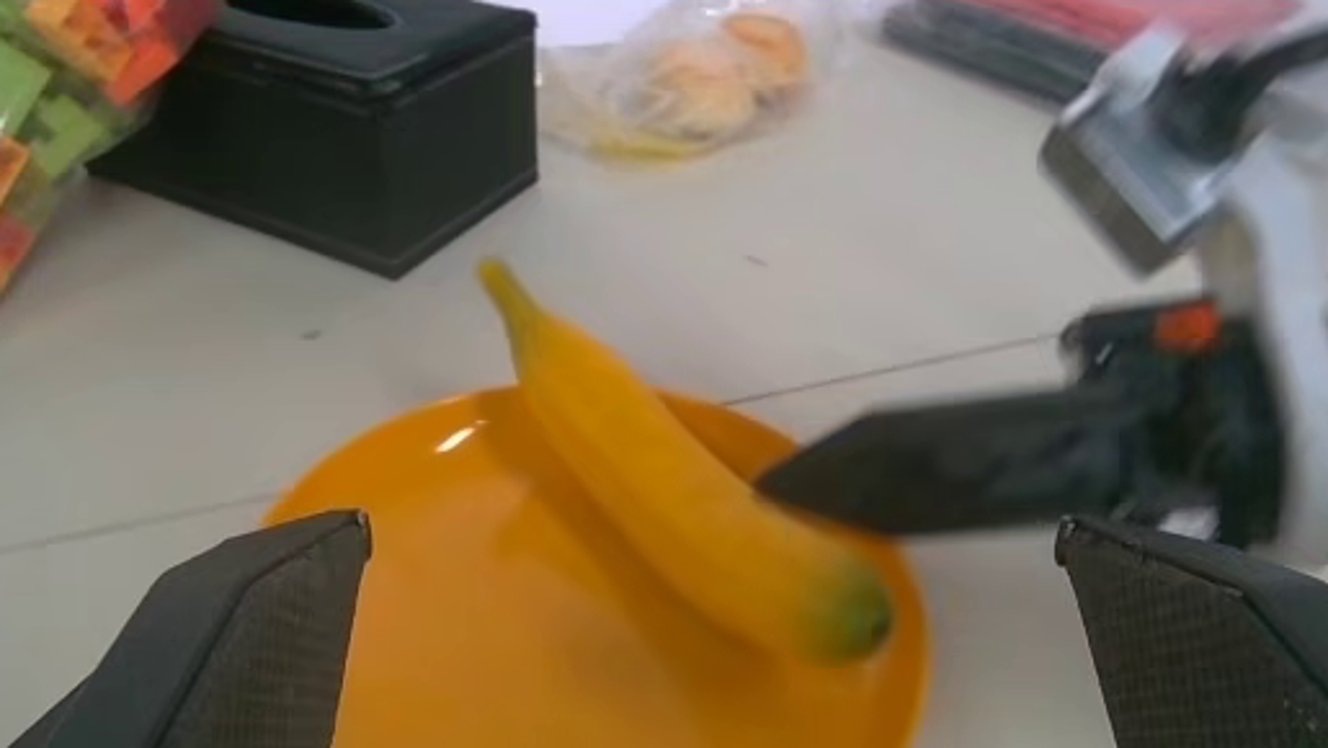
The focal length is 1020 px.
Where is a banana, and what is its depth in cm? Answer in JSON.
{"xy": [787, 589], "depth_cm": 25.4}
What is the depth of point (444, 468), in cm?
33.7
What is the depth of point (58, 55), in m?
0.38
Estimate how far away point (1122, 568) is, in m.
0.09
